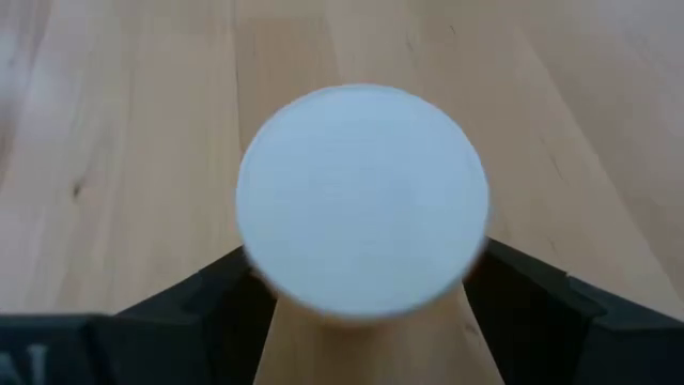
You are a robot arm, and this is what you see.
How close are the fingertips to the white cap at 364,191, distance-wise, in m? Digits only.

0.05

